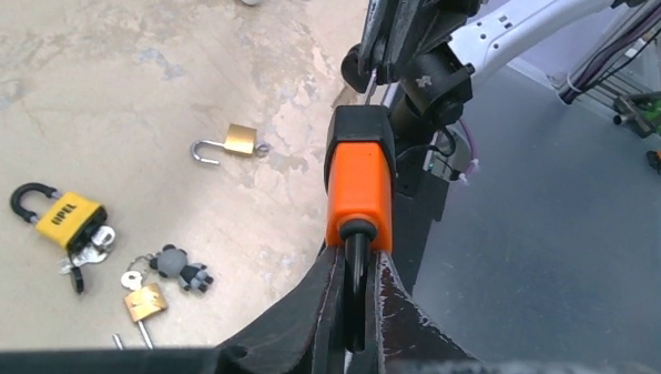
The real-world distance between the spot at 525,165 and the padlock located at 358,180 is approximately 621 mm.
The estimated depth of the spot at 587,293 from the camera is 606 mm.
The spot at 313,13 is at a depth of 722 mm.
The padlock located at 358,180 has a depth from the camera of 138 mm.
